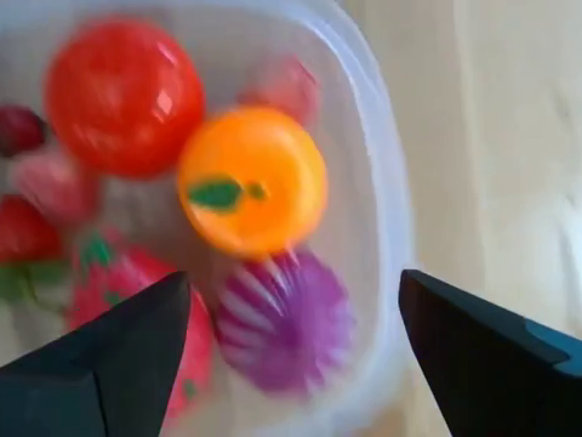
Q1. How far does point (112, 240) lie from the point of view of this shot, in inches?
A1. Roughly 5.8 in.

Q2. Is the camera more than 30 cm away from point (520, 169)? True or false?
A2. False.

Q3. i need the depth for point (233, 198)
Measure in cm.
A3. I'd say 12.4 cm.

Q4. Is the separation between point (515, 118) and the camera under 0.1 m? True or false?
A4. False.

